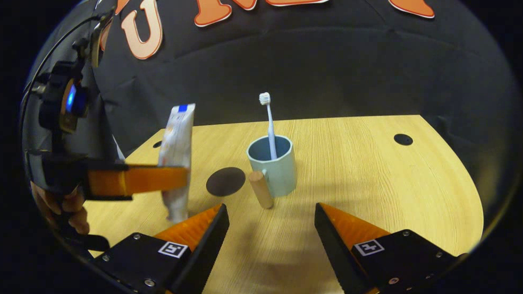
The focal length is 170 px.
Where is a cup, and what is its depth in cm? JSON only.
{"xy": [277, 169], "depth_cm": 24.7}
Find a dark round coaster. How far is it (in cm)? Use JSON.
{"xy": [227, 179], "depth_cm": 35.3}
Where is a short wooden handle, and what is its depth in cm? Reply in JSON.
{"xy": [256, 178], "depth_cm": 21.4}
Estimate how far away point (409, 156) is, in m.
0.27
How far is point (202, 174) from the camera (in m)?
0.39
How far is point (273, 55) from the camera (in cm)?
39.0
